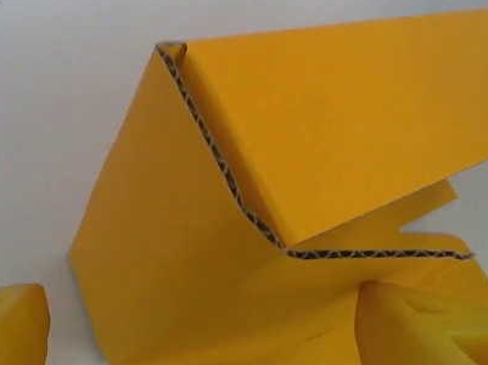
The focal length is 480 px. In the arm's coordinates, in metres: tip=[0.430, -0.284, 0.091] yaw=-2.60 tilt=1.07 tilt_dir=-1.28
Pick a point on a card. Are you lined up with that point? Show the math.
Card: at (213, 327)
Going straight down, the gripper lands at: (194, 309)
Offset right in the picture ≈ 0.010 m
Offset up in the picture ≈ 0.000 m
Picture right, in the arm's axes = (cos(yaw), sin(yaw)) = (cos(-2.60), sin(-2.60)) = (-0.857, -0.516)
Picture up, in the arm's axes = (-sin(yaw), cos(yaw)) = (0.516, -0.857)
Move = offset right × picture right + offset up × picture up = 0.010 × (-0.857, -0.516) + 0.000 × (0.516, -0.857) = (-0.009, -0.005) m
Goal = tip + move = (0.430, -0.284) + (-0.009, -0.005) = (0.421, -0.289) m
Length of the move = √((-0.009)² + (-0.005)²) = 0.010 m
Lined up (within 0.02 m)? 0.010 < 0.02, so yes
